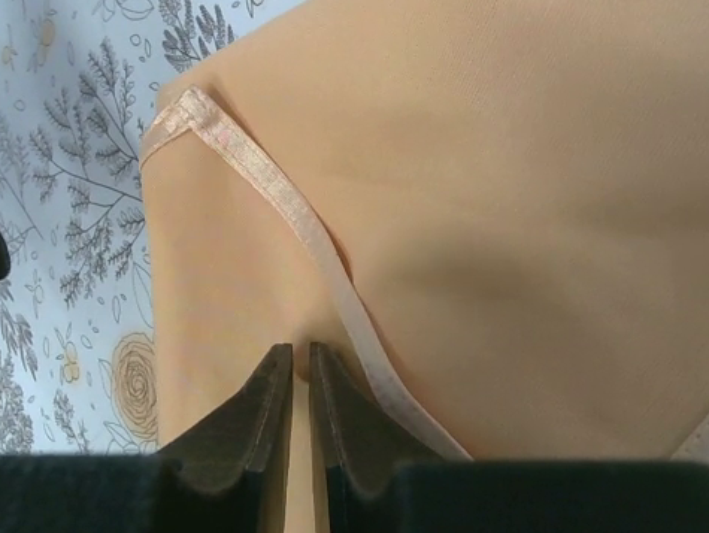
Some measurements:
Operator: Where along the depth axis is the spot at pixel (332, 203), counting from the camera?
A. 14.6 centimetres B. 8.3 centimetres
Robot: A
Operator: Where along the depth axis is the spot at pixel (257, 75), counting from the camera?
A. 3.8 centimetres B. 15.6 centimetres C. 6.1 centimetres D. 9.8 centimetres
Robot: B
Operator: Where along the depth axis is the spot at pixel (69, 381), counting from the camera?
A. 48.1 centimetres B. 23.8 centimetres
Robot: B
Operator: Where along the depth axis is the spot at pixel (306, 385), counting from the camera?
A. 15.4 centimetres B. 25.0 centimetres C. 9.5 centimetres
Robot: A
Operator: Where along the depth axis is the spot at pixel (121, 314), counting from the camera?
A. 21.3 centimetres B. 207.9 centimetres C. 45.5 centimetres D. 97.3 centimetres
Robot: A
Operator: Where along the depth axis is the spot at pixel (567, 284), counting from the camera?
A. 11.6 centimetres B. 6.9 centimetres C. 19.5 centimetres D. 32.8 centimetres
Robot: A
